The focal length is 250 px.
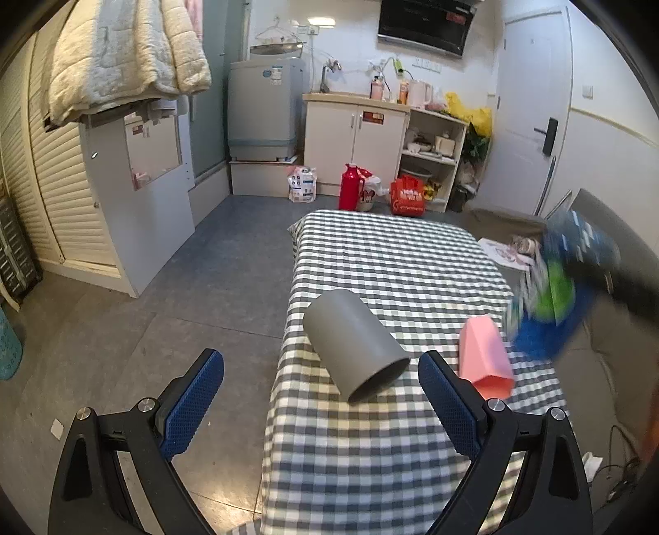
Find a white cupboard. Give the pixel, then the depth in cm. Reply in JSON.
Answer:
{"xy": [136, 185], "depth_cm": 82.9}

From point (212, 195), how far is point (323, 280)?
1578mm

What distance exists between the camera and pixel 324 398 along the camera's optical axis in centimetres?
23.4

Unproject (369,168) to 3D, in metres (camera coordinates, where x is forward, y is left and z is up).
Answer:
(1.728, -0.366, 0.845)

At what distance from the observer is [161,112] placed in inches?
30.45

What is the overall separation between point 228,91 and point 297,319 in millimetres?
1841

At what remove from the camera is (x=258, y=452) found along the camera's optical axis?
0.59m

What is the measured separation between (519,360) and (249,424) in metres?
0.70

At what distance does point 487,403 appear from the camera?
0.07m

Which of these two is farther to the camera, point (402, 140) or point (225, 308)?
point (402, 140)

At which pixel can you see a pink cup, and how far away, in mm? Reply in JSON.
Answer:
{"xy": [486, 356], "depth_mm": 210}

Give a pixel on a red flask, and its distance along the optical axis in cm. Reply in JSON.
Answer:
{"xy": [350, 187], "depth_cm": 151.1}

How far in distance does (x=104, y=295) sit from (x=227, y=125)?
1.42 meters

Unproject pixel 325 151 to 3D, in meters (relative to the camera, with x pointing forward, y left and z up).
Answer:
(1.687, -0.041, 0.958)

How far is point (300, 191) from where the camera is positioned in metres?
1.75

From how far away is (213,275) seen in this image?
1.13 m

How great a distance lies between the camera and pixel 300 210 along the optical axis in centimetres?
169.1

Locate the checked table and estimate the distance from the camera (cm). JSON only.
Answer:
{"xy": [391, 264], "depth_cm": 41.3}

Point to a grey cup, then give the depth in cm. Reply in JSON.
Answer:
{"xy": [354, 344], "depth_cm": 21.1}

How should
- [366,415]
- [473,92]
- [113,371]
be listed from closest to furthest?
[366,415]
[113,371]
[473,92]

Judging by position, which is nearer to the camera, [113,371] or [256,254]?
[113,371]

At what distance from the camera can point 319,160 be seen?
1737 millimetres
